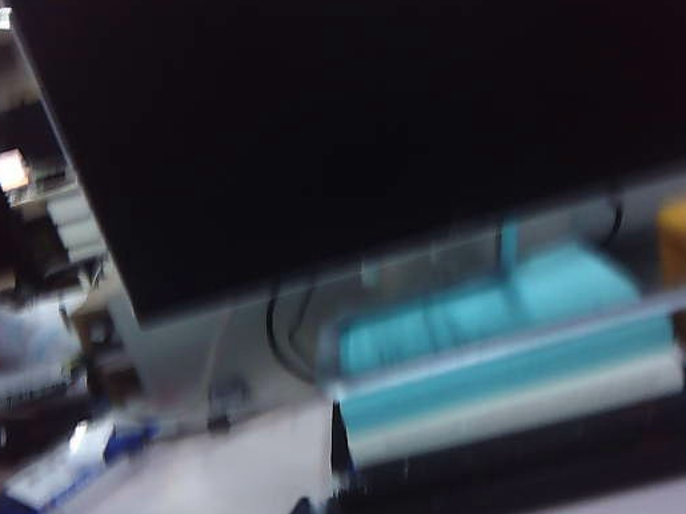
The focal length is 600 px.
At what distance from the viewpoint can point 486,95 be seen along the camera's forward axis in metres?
0.462

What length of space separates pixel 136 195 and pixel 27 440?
0.389 metres

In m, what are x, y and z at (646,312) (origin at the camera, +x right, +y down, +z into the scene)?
(0.230, 0.042, 0.449)

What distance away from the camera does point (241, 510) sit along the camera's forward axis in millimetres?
526

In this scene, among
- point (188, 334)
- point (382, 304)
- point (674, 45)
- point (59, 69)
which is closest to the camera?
point (59, 69)

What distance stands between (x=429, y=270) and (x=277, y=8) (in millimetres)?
299

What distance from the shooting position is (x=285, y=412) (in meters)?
0.658

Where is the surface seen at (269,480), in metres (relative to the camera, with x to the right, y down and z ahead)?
(-0.067, 0.204, 0.556)

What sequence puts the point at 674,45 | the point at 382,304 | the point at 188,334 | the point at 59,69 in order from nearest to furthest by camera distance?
the point at 59,69, the point at 674,45, the point at 382,304, the point at 188,334

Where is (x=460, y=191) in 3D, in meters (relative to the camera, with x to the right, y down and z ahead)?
(0.094, -0.053, 0.484)

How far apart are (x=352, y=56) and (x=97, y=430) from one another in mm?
476

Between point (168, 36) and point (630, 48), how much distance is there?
344 millimetres

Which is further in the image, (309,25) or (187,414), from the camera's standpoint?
(187,414)

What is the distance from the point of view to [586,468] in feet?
1.395

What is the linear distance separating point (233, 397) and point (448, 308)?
27.5cm

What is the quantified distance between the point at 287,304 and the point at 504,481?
0.312 m

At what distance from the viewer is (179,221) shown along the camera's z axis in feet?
1.529

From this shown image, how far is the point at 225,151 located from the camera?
0.453 metres

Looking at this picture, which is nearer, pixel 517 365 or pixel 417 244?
pixel 517 365

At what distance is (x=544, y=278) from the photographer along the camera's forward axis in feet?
1.836

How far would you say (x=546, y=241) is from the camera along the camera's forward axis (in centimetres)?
65.8

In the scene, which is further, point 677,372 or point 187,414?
point 187,414

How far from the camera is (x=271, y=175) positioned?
0.463m
